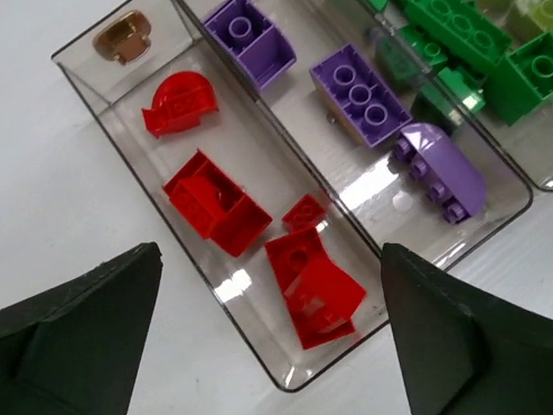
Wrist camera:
[request] Which is the far one, the spot at column 274, row 314 or the spot at column 345, row 280?
[A] the spot at column 345, row 280
[B] the spot at column 274, row 314
[reply] B
[request] Quick one: depth of the spot at column 243, row 175?
[A] 52.4 cm
[B] 28.9 cm
[reply] B
[request] Need depth of the spot at column 328, row 176 from the camera.
[A] 51.3 cm
[B] 28.2 cm
[C] 15.5 cm
[reply] B
[request] Tell me the distance from the viewpoint to the spot at column 491, row 266.
[A] 26.0 cm
[B] 14.2 cm
[reply] A
[request] what depth is the spot at column 116, row 226 at
[A] 13.6 cm
[B] 29.4 cm
[reply] B
[request] At what distance from the camera does the spot at column 104, row 55 appear?
[A] 27.1 cm
[B] 58.4 cm
[reply] A
